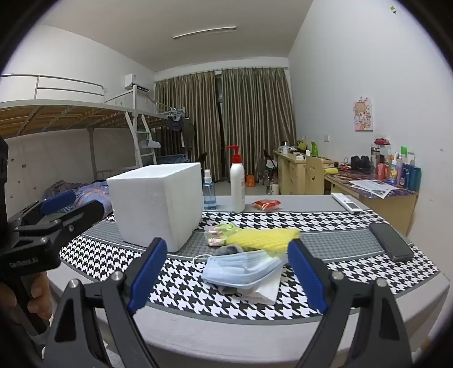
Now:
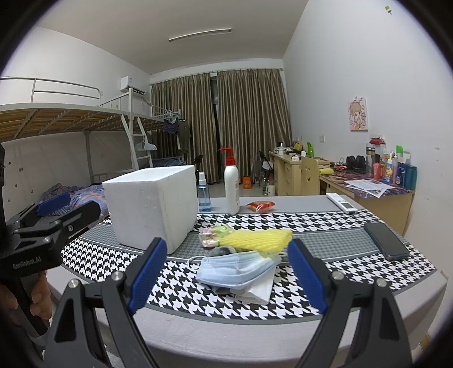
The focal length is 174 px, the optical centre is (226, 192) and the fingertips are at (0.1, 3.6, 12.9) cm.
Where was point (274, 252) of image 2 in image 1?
[282, 251]
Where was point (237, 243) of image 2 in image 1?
[245, 242]
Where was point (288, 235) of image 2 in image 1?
[295, 235]
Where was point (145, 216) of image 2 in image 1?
[151, 213]
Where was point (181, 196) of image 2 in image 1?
[187, 194]
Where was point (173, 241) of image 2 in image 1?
[179, 239]
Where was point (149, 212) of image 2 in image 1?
[155, 209]
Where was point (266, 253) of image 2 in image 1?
[273, 252]
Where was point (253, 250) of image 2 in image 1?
[261, 249]
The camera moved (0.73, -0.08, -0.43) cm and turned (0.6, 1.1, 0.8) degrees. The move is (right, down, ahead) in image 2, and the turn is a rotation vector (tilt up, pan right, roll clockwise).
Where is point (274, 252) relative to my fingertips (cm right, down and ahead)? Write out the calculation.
Match in image 1: (282, 251)
Lens distortion: small
Corrected for the turn = (282, 251) rotated by (-0.6, -1.1, -0.8) degrees = (279, 252)
Disparity in x = 279 − 274 = 5 px, too small to triangulate
Depth ≈ 24.3 cm
Right of the camera ≈ 7.1 cm
Down from the camera ≈ 9.0 cm
From the fingertips = (right, down, depth) − fingertips = (7.1, 9.0, 24.3) − (0.1, 3.6, 12.9) = (7.0, 5.4, 11.4) cm
Between the fingers? no
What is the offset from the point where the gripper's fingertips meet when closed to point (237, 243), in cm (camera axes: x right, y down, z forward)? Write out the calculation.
Match in image 1: (245, 242)
Lens distortion: small
Corrected for the turn = (245, 242) rotated by (-0.6, -1.1, -0.8) degrees = (242, 244)
Disparity in x = 242 − 237 = 5 px, too small to triangulate
Depth ≈ 27.8 cm
Right of the camera ≈ 1.9 cm
Down from the camera ≈ 8.4 cm
From the fingertips = (right, down, depth) − fingertips = (1.9, 8.4, 27.8) − (0.1, 3.6, 12.9) = (1.8, 4.8, 14.9) cm
Between the fingers? no
